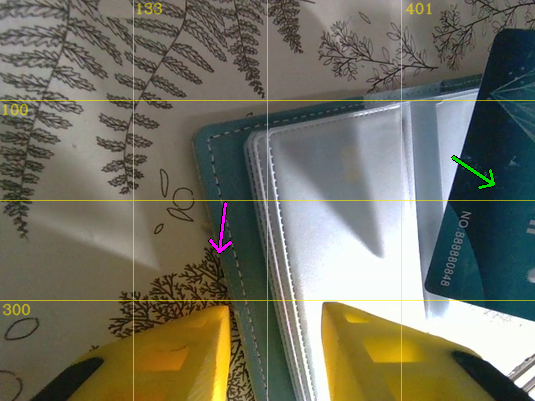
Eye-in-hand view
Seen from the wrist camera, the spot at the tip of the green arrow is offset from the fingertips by 6.7 cm right.
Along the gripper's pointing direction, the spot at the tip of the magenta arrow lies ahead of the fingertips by 0.6 cm.
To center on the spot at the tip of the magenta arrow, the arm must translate left.
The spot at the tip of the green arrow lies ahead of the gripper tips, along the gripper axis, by 2.2 cm.
